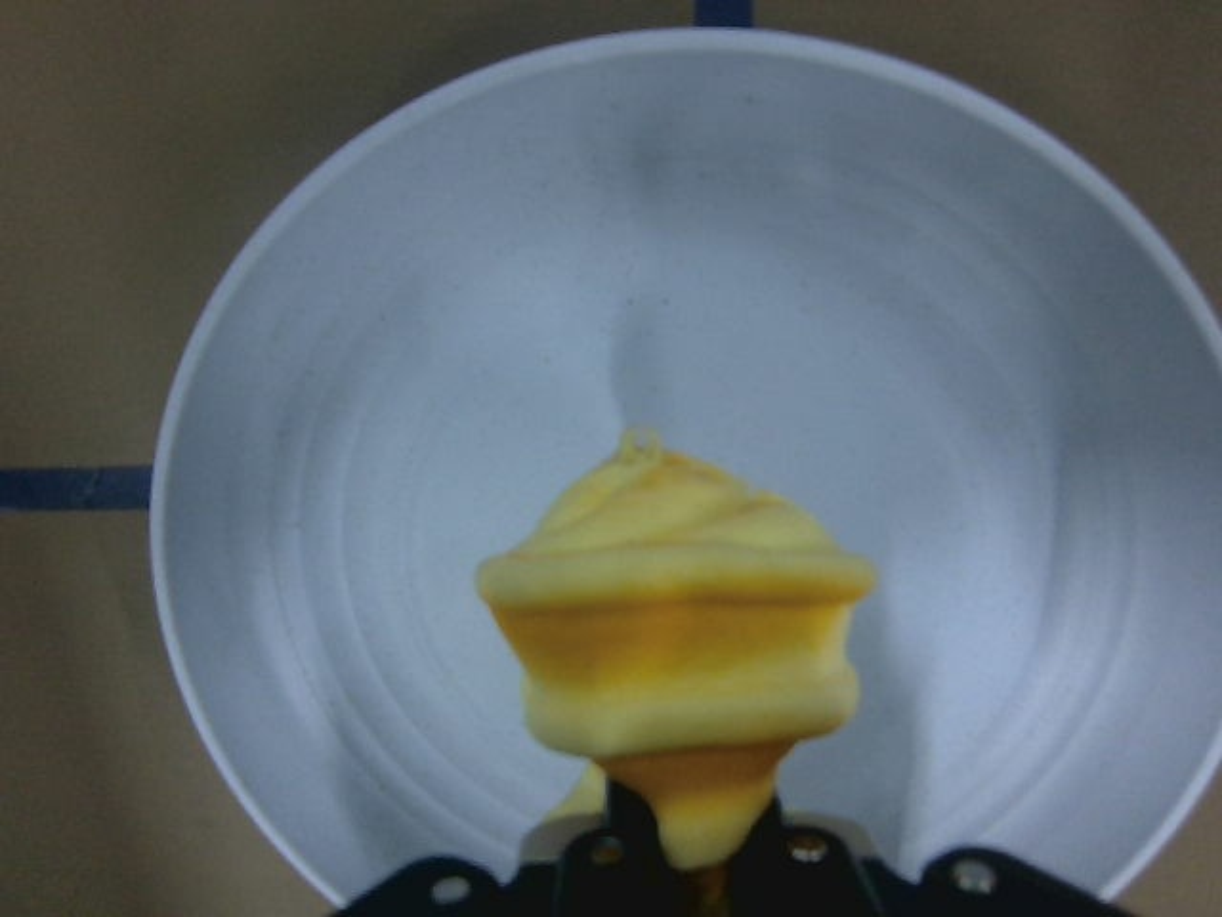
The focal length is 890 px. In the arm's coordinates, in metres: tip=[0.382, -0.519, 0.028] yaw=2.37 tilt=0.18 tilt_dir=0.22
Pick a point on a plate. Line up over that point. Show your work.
Plate: pixel (787, 253)
Spot straight below the gripper: (684, 685)
Gap right in the image ≈ 0.019 m
Gap up in the image ≈ 0.091 m
Image right, in the arm's axes = (cos(yaw), sin(yaw)) = (cos(2.37), sin(2.37)) = (-0.717, 0.697)
Image up, in the arm's axes = (-sin(yaw), cos(yaw)) = (-0.697, -0.717)
Move = gap right × image right + gap up × image up = 0.019 × (-0.717, 0.697) + 0.091 × (-0.697, -0.717) = (-0.077, -0.052) m
Goal = tip + move = (0.382, -0.519) + (-0.077, -0.052) = (0.305, -0.571) m
Distance to move = √((-0.077)² + (-0.052)²) = 0.093 m
Lined up already (within 0.02 m)? 0.093 ≥ 0.02, so no
